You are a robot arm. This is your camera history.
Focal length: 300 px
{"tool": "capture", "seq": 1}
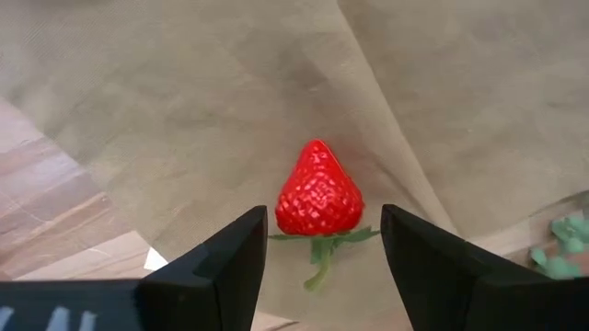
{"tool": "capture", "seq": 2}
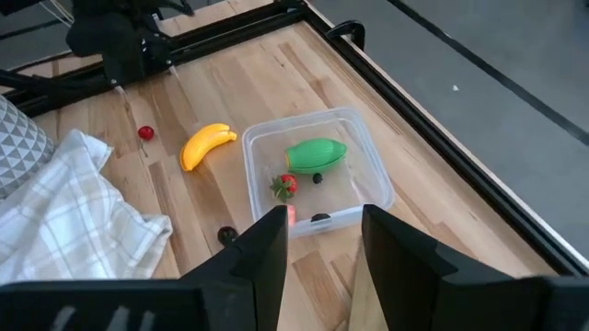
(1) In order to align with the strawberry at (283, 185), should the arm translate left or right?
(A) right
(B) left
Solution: B
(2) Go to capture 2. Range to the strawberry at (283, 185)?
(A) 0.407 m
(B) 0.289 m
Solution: A
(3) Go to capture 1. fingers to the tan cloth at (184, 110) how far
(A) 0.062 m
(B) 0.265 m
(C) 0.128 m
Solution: A
